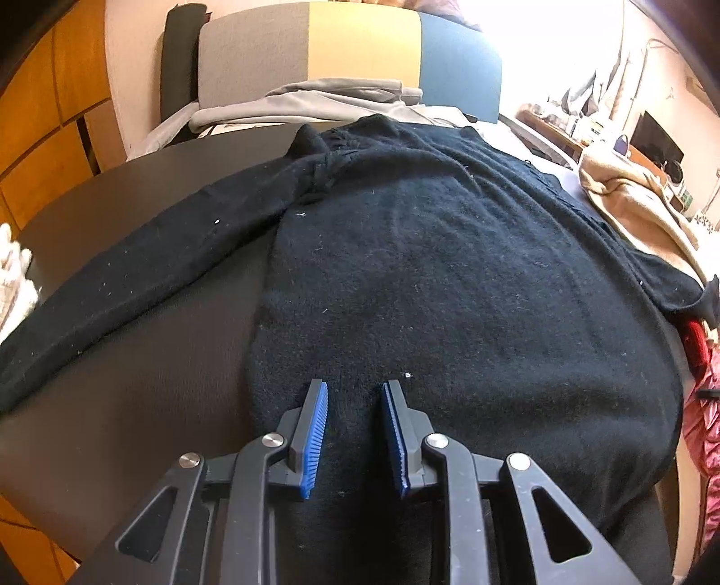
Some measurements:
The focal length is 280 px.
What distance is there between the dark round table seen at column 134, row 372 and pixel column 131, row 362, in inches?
0.3 in.
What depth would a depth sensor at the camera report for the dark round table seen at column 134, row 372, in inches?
4.9 in.
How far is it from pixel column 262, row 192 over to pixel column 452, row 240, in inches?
6.1 in.
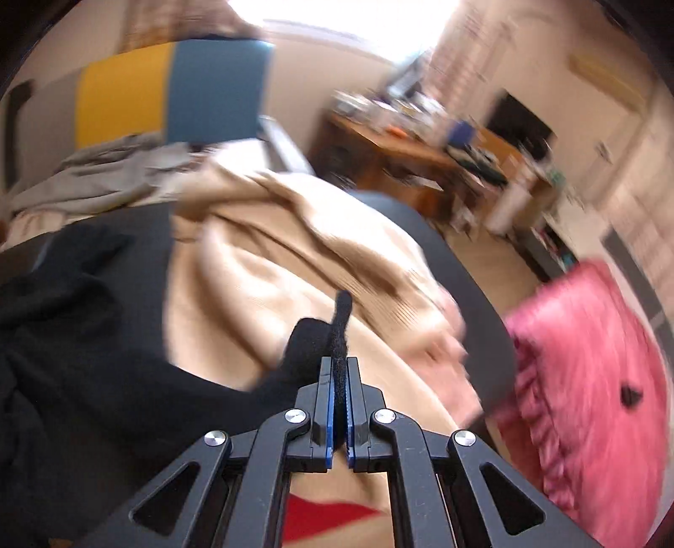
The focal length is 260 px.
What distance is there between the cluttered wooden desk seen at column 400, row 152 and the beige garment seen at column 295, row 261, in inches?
34.7 in.
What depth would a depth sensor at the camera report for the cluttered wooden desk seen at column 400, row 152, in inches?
35.4 in.
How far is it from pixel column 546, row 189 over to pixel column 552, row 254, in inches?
26.1 in.
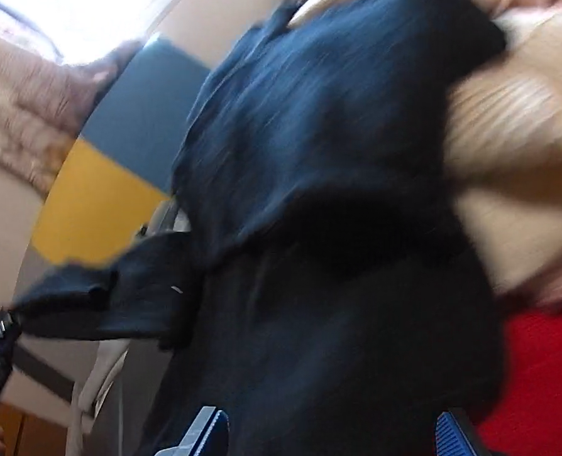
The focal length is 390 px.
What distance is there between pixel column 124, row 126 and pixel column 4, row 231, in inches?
27.4 in.
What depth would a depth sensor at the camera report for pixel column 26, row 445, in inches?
47.8 in.
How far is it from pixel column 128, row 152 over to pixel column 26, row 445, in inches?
51.1 in.
